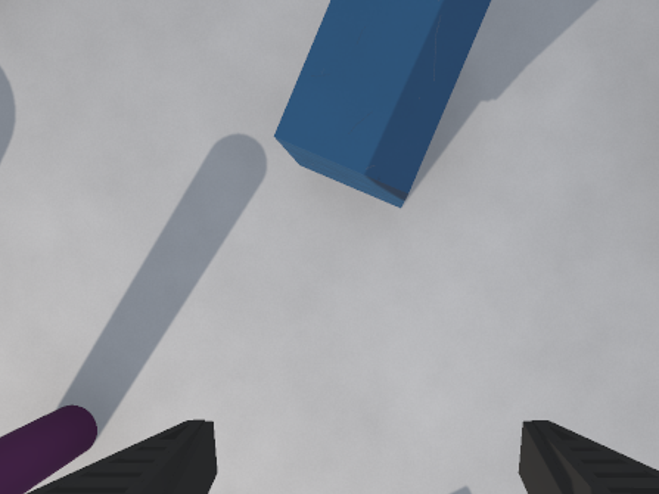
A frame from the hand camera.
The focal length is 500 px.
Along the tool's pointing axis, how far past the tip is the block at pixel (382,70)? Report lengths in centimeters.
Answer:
5.1 cm
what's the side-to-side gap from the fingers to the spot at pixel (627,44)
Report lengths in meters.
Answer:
0.102 m to the right
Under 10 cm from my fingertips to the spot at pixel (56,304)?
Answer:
no
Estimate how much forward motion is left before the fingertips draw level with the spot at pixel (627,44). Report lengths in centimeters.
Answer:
10.4 cm
